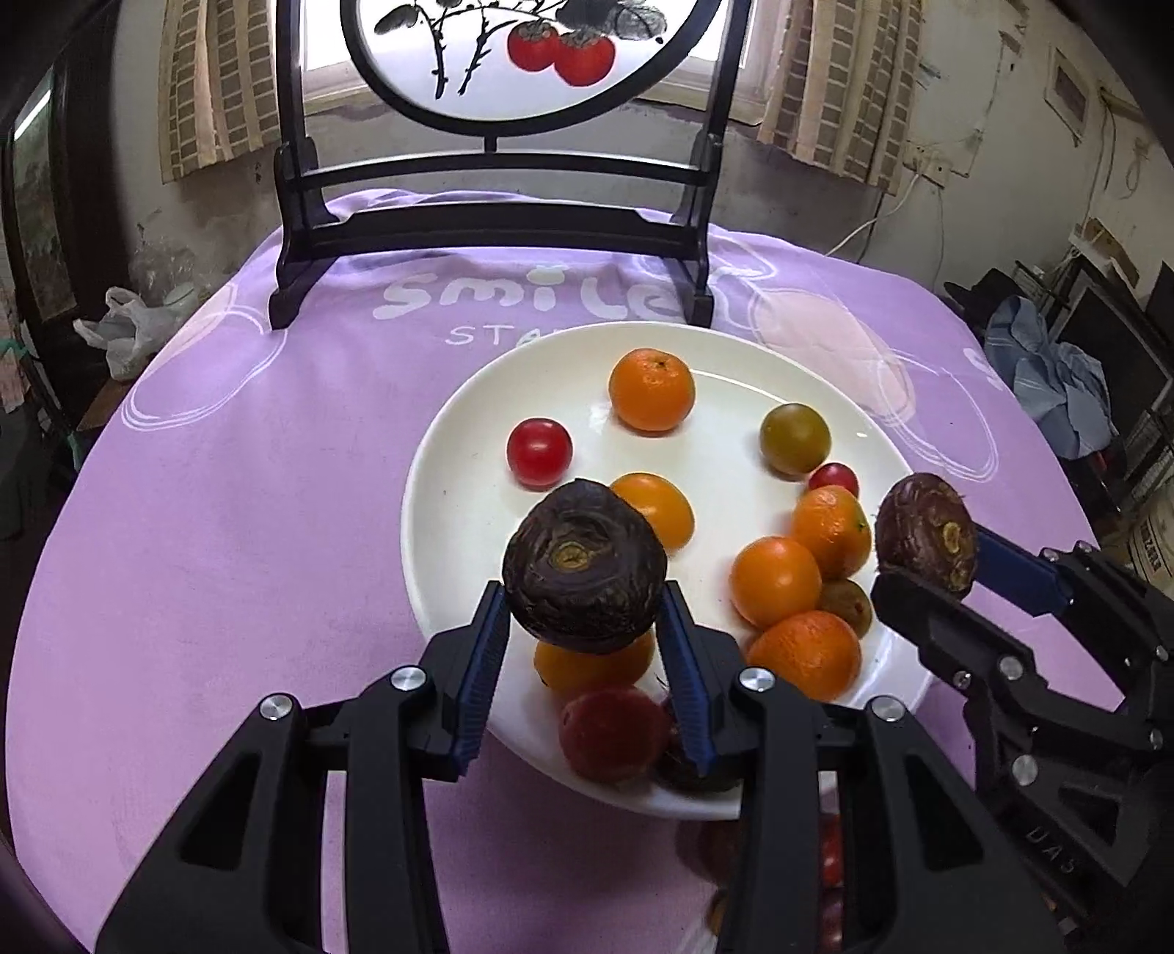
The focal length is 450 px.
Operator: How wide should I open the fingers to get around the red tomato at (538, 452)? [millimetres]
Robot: 30 millimetres
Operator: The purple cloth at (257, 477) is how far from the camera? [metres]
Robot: 0.20 metres
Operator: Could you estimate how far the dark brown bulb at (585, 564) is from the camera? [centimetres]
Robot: 11 centimetres
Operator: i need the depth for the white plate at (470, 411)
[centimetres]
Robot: 21 centimetres
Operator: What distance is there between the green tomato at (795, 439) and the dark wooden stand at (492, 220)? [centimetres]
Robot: 29 centimetres
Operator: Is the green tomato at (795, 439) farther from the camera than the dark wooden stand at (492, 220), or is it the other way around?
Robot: the dark wooden stand
